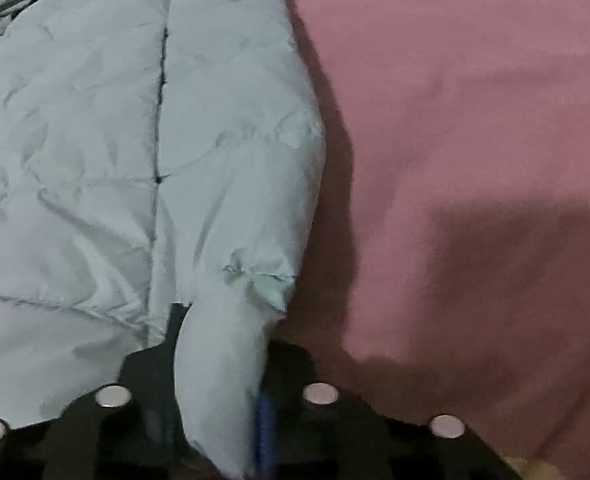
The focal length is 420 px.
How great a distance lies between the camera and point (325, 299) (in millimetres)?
123

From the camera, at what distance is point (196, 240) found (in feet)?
0.38

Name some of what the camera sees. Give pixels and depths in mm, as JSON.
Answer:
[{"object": "pink bedspread", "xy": [516, 99], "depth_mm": 145}]

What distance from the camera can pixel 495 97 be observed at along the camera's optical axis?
145 mm

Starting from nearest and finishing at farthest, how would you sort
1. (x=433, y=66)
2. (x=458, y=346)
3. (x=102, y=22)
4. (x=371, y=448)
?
1. (x=371, y=448)
2. (x=458, y=346)
3. (x=433, y=66)
4. (x=102, y=22)

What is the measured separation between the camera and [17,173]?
0.461ft

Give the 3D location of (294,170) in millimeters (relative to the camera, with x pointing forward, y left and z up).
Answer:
(119, 0, 20)

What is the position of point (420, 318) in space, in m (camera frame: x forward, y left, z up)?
(0.116, -0.038, -0.023)

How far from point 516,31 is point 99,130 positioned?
0.20 metres

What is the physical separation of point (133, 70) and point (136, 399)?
140 millimetres

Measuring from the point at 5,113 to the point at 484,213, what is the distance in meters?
0.21

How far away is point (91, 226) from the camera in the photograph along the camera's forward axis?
0.13 m

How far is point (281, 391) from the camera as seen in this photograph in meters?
0.08

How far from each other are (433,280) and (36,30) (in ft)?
0.83

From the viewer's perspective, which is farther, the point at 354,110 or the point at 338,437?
the point at 354,110

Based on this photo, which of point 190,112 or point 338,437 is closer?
point 338,437

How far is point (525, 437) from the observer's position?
0.318 ft

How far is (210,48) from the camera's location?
0.16 m
